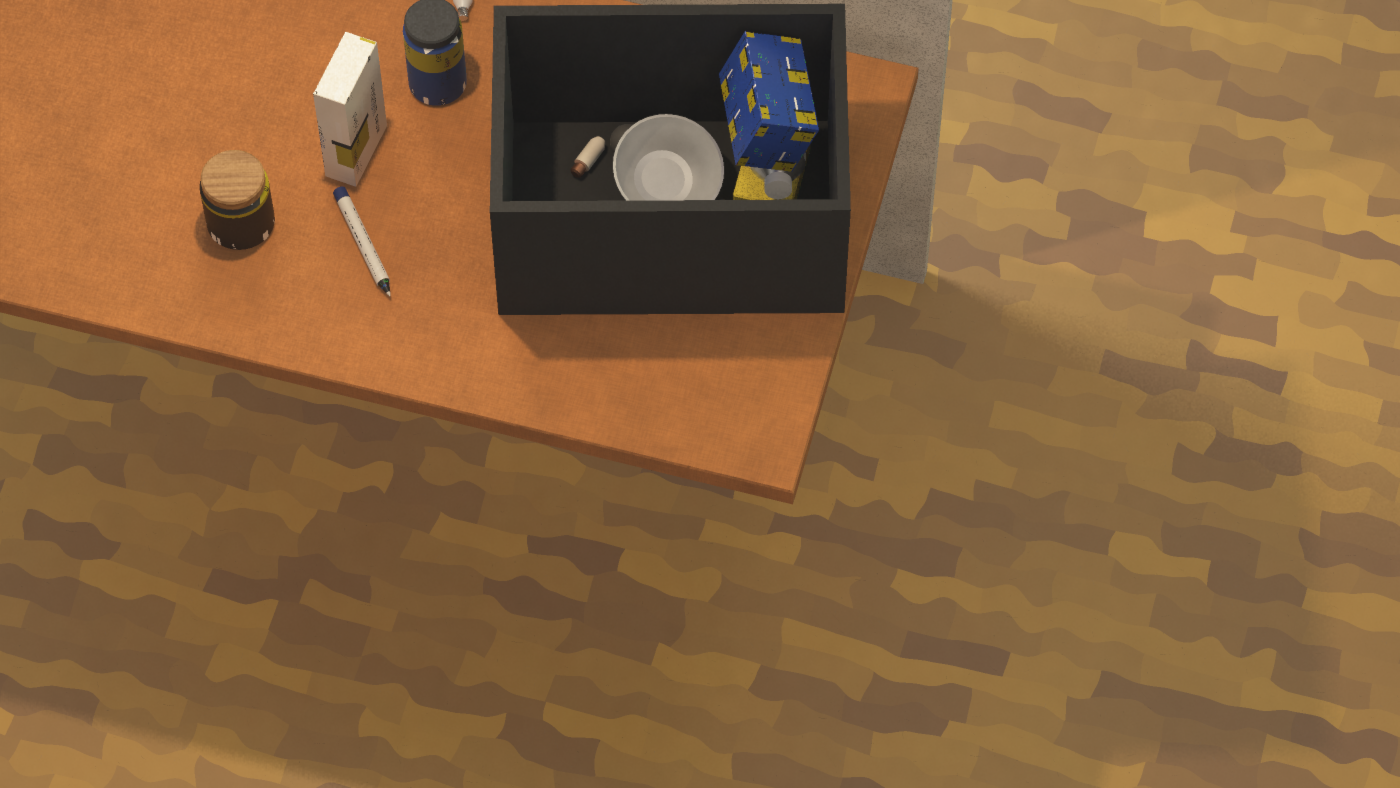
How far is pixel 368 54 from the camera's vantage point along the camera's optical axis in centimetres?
460.5

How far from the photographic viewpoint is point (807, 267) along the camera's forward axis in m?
4.56

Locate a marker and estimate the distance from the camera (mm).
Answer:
(362, 239), 4676 mm

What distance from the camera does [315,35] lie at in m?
4.82

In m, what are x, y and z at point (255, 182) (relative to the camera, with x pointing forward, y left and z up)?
(4.612, 0.484, 0.230)

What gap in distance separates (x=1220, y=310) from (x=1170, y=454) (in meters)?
0.22

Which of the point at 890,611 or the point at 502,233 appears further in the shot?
the point at 890,611

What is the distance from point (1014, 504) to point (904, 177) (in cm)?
43.4

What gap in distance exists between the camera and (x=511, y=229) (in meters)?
4.49

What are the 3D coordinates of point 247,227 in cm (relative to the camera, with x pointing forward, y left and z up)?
(464.3, 49.6, 18.3)

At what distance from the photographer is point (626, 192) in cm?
468.4

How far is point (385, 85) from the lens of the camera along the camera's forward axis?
4.79 m

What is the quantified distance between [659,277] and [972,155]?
41.84 inches

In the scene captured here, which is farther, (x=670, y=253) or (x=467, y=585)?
(x=467, y=585)

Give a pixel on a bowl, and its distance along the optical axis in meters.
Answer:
(668, 161), 4.720 meters

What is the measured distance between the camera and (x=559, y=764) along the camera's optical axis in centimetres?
513.3

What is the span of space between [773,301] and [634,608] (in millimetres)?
727

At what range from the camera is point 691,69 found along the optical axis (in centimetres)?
466.8
